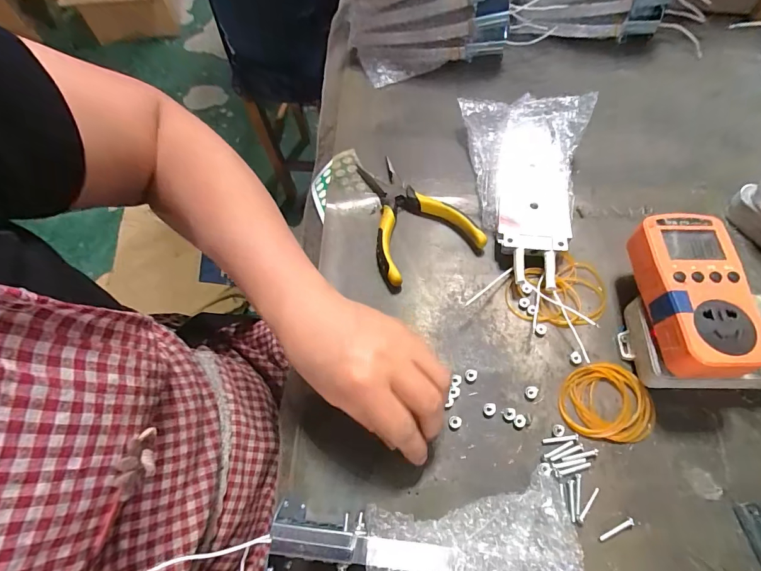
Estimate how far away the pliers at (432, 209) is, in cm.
36.7
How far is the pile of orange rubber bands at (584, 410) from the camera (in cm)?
30.3
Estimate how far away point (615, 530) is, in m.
0.266
